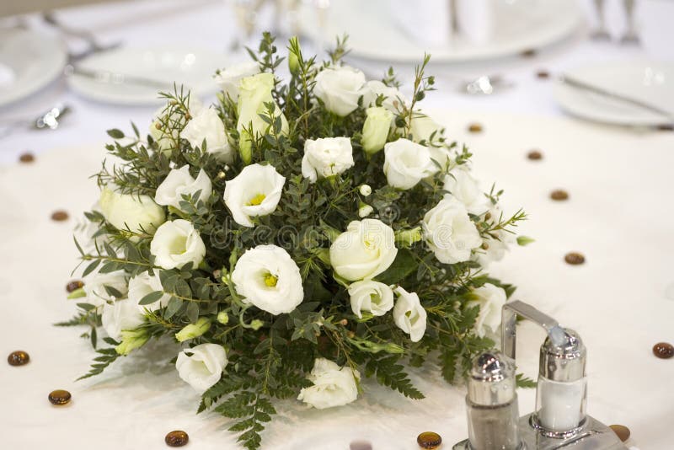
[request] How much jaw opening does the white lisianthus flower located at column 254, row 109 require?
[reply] 3.8 cm
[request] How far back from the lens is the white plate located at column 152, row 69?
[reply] 151.2 cm
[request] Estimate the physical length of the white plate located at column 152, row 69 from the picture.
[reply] 17.9 cm
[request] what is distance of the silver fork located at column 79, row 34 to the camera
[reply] 161.1 cm
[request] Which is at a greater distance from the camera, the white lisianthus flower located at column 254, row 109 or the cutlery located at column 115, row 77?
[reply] The cutlery
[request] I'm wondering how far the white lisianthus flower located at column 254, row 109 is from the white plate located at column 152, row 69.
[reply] 49.7 cm
